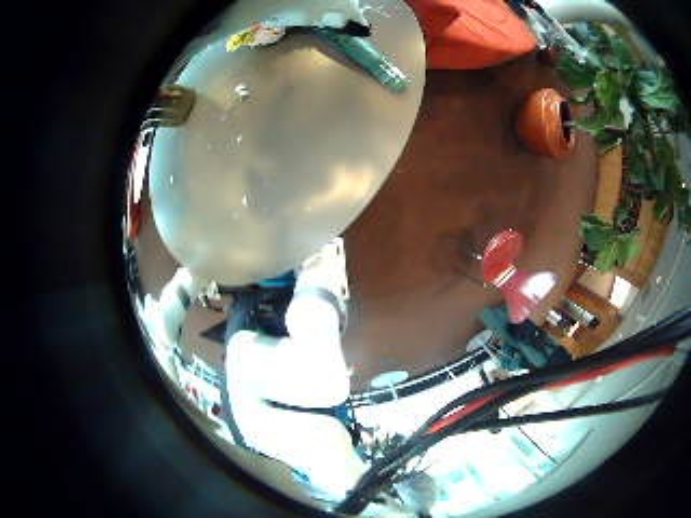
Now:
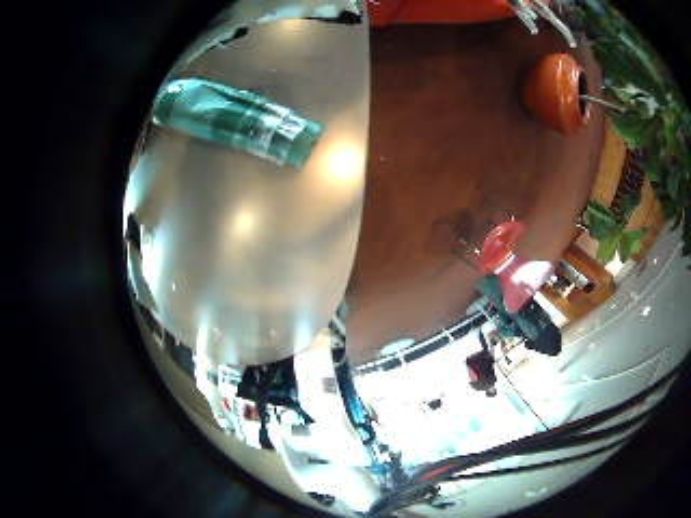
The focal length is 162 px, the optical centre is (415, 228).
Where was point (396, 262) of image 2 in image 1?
[400, 272]
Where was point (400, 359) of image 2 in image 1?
[392, 393]
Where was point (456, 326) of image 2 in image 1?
[456, 363]
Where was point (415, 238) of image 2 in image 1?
[421, 249]
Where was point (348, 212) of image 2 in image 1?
[407, 120]
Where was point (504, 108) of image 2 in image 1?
[500, 140]
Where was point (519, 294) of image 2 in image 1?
[522, 305]
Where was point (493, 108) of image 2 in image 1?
[490, 140]
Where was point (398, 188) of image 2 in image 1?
[410, 198]
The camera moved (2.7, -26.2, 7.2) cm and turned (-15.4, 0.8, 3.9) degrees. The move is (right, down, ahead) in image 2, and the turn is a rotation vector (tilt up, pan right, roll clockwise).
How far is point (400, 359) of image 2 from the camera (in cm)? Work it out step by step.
In image 1: (392, 393)
Lens distortion: too large to triangulate
Depth by eye: about 245.2 cm
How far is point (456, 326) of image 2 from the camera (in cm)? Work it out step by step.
In image 1: (456, 363)
Lens distortion: too large to triangulate
Depth by eye: about 288.4 cm
